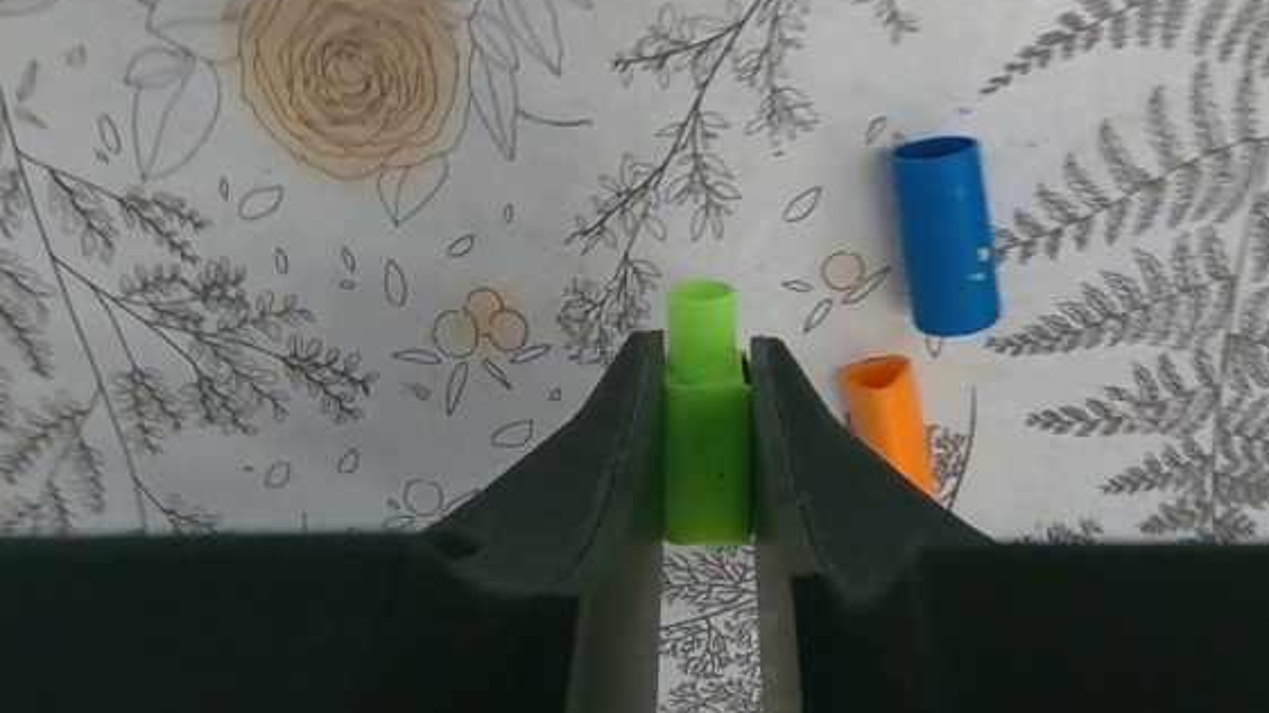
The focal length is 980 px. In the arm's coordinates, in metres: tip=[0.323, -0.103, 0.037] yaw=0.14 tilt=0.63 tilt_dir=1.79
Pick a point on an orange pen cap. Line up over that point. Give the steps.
Orange pen cap: at (881, 379)
Going straight down, the gripper lands at: (724, 297)
Error right in the picture ≈ 0.028 m
Error up in the picture ≈ -0.014 m
Picture right, in the arm's axes = (cos(yaw), sin(yaw)) = (cos(0.14), sin(0.14)) = (0.990, 0.140)
Picture up, in the arm's axes = (-sin(yaw), cos(yaw)) = (-0.140, 0.990)
Move = error right · picture right + error up · picture up = 0.028 · (0.990, 0.140) + (-0.014) · (-0.140, 0.990) = (0.030, -0.010) m
Target = tip + move = (0.323, -0.103) + (0.030, -0.010) = (0.353, -0.113) m
Distance to move = √(0.030² + (-0.010)²) = 0.032 m
Lined up already (within 0.02 m)? 0.032 ≥ 0.02, so no
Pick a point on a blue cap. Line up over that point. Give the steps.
Blue cap: at (933, 164)
Going straight down, the gripper lands at: (724, 297)
Error right in the picture ≈ 0.034 m
Error up in the picture ≈ 0.028 m
Picture right, in the arm's axes = (cos(yaw), sin(yaw)) = (cos(0.14), sin(0.14)) = (0.990, 0.140)
Picture up, in the arm's axes = (-sin(yaw), cos(yaw)) = (-0.140, 0.990)
Move = error right · picture right + error up · picture up = 0.034 · (0.990, 0.140) + 0.028 · (-0.140, 0.990) = (0.030, 0.032) m
Target = tip + move = (0.323, -0.103) + (0.030, 0.032) = (0.353, -0.071) m
Distance to move = √(0.030² + 0.032²) = 0.044 m
Lined up already (within 0.02 m)? 0.044 ≥ 0.02, so no
